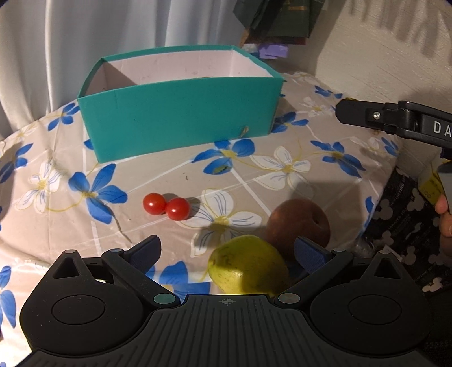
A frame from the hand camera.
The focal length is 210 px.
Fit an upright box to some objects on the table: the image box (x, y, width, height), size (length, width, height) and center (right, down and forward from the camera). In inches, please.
- red cherry tomato: [165, 197, 26, 24], [1.0, 0.8, 0.8], [-2.1, 1.2, 9.0] in
- red cherry tomato: [143, 193, 24, 22], [1.0, 0.8, 0.8], [-3.1, 1.0, 9.0] in

